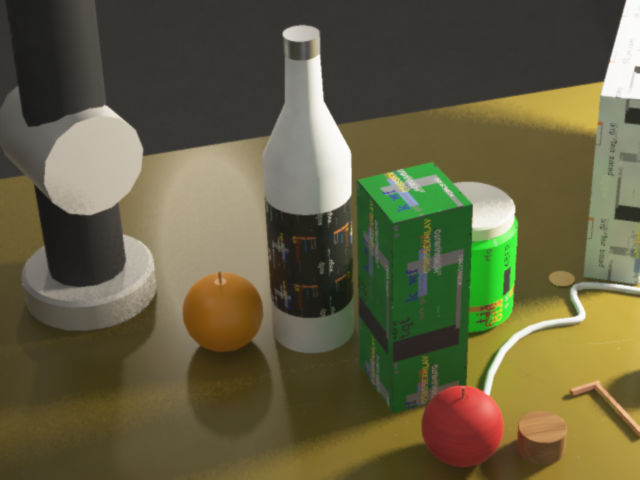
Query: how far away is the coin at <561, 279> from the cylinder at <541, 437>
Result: 25.6 centimeters
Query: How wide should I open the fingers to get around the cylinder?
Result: 3.8 centimeters
